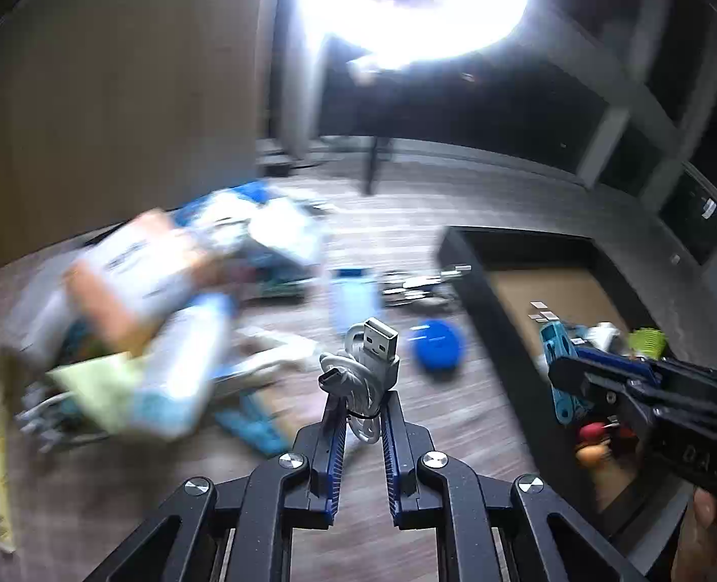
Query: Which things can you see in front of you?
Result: I can see a bundled USB cable in my gripper, a pile of mixed items, a round blue object, a black-sided box with small things in it, another gripper and a bright lamp.
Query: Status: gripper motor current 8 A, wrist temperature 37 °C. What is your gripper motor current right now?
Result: My gripper motor current is 8 A.
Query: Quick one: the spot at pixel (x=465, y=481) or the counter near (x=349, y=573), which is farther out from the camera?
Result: The counter near (x=349, y=573).
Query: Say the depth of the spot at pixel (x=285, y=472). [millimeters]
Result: Roughly 69mm.
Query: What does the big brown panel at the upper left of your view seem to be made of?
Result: Cardboard
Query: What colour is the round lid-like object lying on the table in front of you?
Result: Blue
